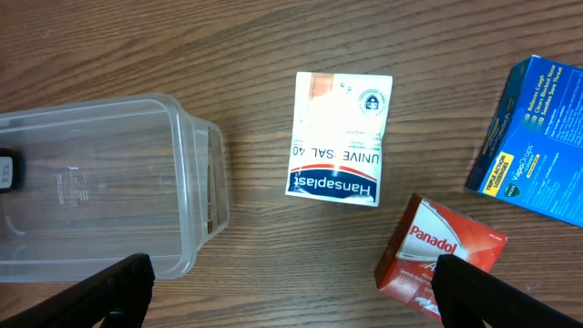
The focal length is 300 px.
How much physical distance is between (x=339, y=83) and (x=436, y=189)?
13.0 centimetres

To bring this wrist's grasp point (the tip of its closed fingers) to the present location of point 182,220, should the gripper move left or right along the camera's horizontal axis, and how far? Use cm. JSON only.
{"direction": "left", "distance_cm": 7.3}

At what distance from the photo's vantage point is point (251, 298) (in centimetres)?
30.3

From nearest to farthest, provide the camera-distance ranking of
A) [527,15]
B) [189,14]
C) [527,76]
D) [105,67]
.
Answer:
[527,76] < [527,15] < [189,14] < [105,67]

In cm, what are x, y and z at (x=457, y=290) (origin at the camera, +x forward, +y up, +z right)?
(8.0, -3.5, 4.6)

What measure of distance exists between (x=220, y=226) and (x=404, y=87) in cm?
20.9

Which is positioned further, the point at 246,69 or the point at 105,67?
the point at 105,67

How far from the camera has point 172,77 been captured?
313 mm

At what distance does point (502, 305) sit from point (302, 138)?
7.71 inches

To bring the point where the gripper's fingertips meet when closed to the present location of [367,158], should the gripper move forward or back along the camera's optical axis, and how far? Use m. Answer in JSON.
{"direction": "forward", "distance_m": 0.144}

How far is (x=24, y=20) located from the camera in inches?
13.70

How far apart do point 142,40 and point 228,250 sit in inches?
9.58

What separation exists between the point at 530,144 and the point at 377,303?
187mm

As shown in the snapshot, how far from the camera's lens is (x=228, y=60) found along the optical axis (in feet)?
0.985

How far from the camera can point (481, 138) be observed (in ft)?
0.844

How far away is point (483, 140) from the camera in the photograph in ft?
0.843

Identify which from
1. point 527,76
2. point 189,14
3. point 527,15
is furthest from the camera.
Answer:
point 189,14

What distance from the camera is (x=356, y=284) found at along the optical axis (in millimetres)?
282

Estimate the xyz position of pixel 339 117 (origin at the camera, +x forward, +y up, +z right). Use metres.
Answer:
(0.243, 0.037, 0.041)

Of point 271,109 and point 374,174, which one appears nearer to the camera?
point 374,174

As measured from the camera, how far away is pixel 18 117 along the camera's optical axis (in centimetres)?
23.2

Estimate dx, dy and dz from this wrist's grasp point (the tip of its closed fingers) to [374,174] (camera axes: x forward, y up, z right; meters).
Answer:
(0.143, 0.025, 0.069)

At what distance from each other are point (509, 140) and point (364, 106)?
4.48 inches

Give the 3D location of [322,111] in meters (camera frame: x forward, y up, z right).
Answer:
(0.245, 0.042, 0.028)

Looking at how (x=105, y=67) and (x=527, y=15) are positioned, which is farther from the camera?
(x=105, y=67)

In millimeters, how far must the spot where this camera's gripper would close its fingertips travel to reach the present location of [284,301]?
227

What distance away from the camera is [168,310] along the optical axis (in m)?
0.321
